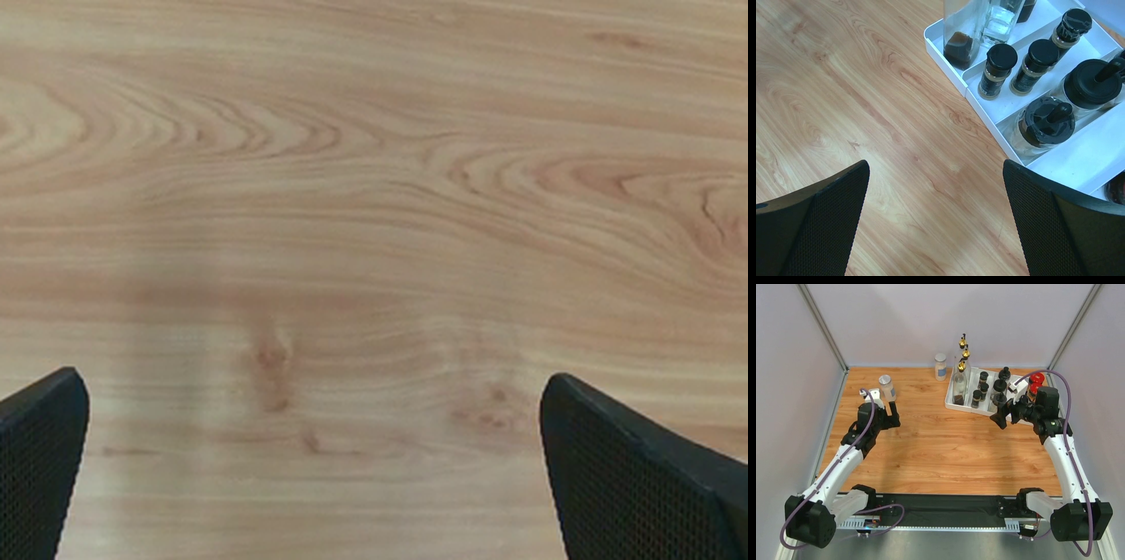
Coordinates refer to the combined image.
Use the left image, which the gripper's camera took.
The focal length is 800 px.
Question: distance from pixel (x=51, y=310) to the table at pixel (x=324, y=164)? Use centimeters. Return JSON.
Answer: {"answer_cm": 12.2}

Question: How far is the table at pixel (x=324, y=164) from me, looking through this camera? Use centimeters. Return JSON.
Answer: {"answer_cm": 32.7}

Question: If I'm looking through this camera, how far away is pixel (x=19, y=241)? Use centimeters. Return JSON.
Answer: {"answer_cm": 29.4}

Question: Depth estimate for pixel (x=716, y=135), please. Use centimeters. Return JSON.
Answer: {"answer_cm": 37.0}

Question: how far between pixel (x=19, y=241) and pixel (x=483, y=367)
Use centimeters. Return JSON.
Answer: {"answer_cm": 18.9}

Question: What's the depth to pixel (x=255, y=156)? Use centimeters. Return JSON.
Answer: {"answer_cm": 32.1}

